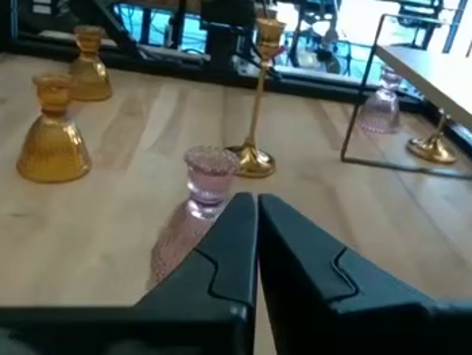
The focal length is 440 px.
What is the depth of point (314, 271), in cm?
6.7
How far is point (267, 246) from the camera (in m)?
0.089
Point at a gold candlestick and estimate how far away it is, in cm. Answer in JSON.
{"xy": [256, 166], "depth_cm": 47.6}
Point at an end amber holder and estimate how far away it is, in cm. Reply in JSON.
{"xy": [55, 158], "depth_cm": 40.2}
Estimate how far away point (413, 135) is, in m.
0.657
